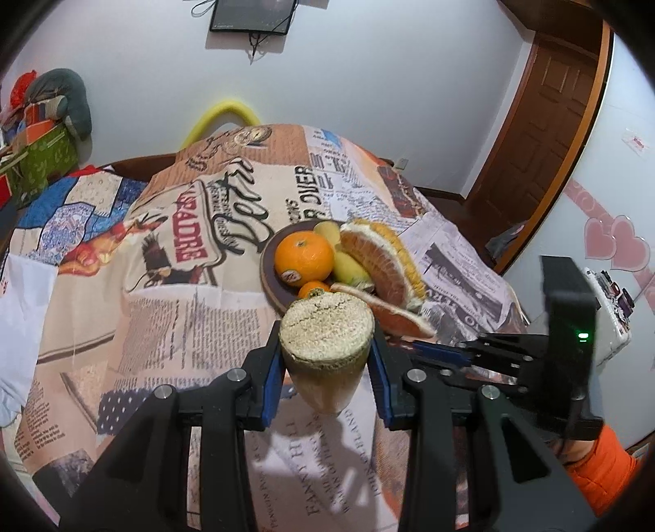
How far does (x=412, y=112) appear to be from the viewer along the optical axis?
1461 mm

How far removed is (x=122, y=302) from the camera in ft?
0.663

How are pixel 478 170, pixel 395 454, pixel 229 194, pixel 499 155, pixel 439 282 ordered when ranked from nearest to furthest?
pixel 395 454
pixel 439 282
pixel 229 194
pixel 499 155
pixel 478 170

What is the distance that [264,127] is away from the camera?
57.1 centimetres

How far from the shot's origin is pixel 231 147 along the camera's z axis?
51.2 centimetres

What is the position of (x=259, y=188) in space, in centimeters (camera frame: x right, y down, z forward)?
(-12.5, -13.8, 43.1)

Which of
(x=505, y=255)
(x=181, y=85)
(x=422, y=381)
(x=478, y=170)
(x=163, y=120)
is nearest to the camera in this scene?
(x=422, y=381)

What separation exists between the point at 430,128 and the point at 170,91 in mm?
1752

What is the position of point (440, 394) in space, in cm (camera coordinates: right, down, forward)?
(3.6, 4.1, 6.7)

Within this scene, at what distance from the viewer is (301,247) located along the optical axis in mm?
252

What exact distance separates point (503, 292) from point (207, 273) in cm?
48.3

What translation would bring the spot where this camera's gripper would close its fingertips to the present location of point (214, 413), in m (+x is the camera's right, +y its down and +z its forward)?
(-0.032, 0.008, -0.073)

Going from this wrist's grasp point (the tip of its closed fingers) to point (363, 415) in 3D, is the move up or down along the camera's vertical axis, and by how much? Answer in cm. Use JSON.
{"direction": "down", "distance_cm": 9.2}

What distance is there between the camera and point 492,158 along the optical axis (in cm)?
177.6

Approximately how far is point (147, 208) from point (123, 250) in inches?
7.33

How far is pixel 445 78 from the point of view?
1286mm

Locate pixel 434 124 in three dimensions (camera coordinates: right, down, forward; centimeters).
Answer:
(79.8, -105.7, 157.1)

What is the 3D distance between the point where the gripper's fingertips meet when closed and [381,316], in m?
0.103

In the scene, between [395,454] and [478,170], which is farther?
[478,170]

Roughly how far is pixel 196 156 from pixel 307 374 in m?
0.588

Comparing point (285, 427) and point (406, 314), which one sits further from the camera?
point (406, 314)

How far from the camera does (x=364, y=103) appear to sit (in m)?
1.337

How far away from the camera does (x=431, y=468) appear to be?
0.041 m

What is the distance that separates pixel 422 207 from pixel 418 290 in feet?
1.198

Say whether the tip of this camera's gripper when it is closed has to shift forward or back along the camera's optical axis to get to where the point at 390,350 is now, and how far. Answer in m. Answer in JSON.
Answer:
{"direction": "back", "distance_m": 0.036}

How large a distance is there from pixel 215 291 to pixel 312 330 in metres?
0.166

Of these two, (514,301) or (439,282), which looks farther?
(514,301)
